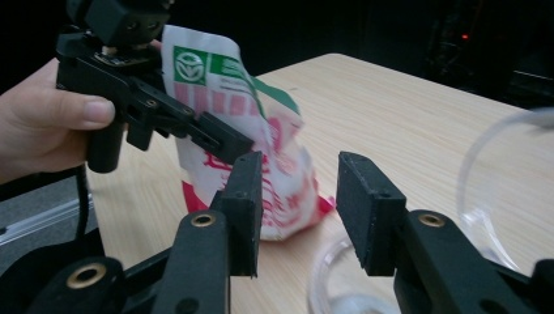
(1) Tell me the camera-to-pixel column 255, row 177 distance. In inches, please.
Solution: 3.4
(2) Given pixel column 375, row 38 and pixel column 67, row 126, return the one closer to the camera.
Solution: pixel column 67, row 126
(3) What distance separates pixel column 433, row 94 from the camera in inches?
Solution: 20.0
